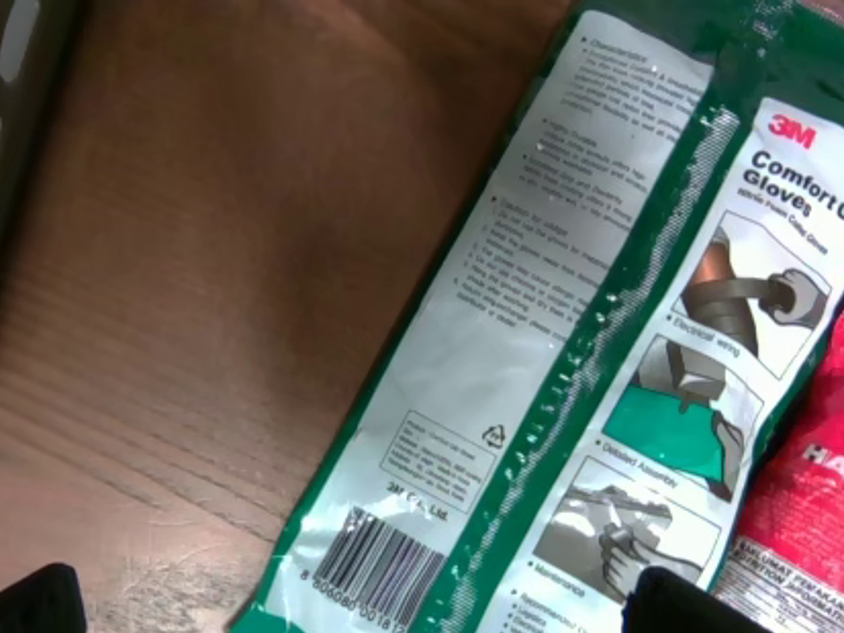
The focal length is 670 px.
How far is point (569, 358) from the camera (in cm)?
22.3
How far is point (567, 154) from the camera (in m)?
0.226
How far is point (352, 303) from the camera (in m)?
0.235
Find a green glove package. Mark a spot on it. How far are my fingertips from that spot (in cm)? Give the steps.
Where the fingertips would meet: pixel (337, 609), depth ≈ 9.5 cm
Green glove package: pixel (724, 141), depth ≈ 22.2 cm
Ahead = object depth − fingertip depth = 22.2 − 9.5 = 12.7 cm
Right of the fingertips ≈ 12.9 cm
Down from the fingertips ≈ -11.2 cm
Distance = √(ahead² + right² + down²) = √(12.7² + 12.9² + (-11.2)²) = 21.3 cm
